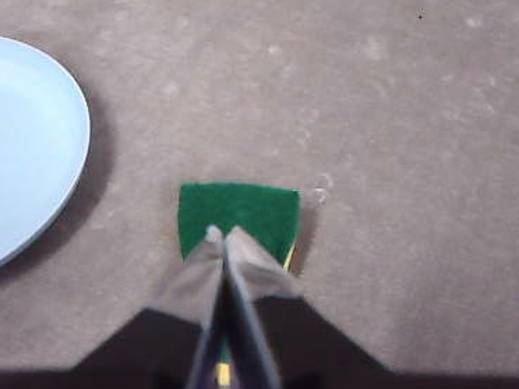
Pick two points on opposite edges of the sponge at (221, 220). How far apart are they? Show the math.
Actual span ≈ 6.7 cm
Opposite edges: (177, 217), (298, 227)
Apparent span = √((298 − 177)² + (227 − 217)²) = 121 px
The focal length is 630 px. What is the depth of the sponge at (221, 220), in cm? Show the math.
Distance = focal length × actual span / apparent span = 630 × 6.7 / 121 = 34.9 cm
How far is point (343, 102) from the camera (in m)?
0.44
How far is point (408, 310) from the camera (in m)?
0.34
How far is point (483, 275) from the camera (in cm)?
35.7
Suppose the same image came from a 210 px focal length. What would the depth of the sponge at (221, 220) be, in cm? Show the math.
Distance = focal length × actual span / apparent span = 210 × 6.7 / 121 = 11.6 cm
